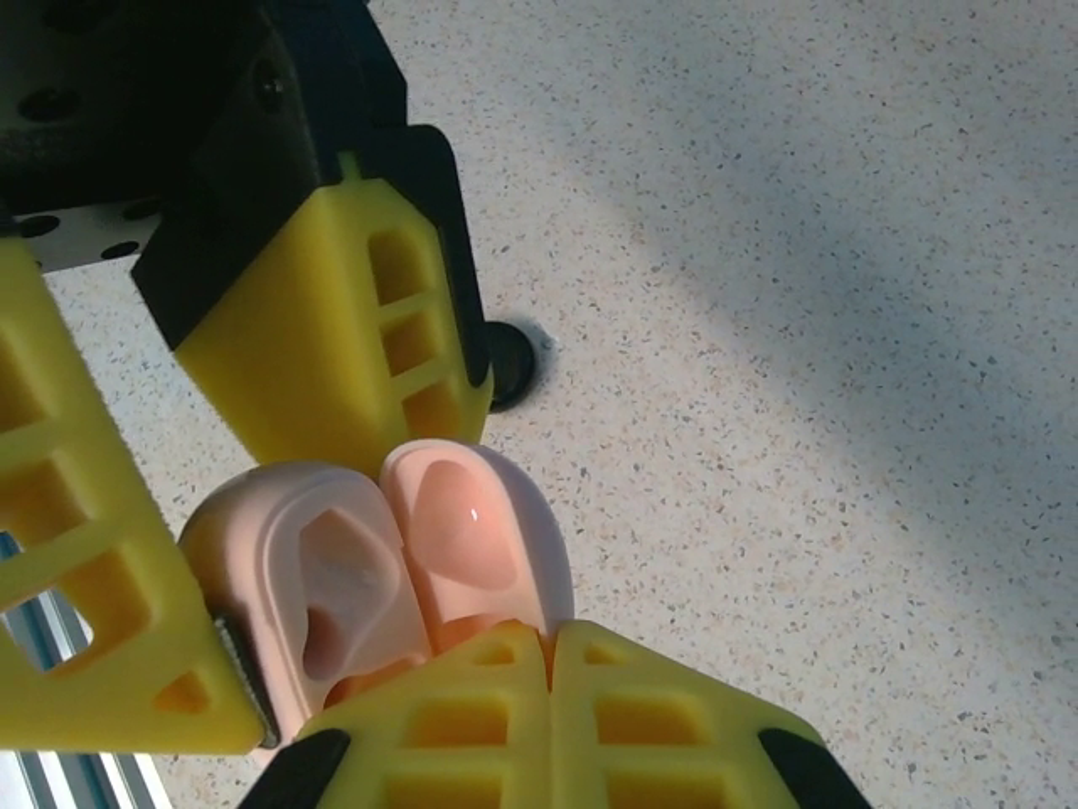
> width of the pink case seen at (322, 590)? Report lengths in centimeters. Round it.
2 cm
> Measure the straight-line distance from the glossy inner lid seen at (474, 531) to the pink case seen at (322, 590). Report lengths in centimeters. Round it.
2 cm
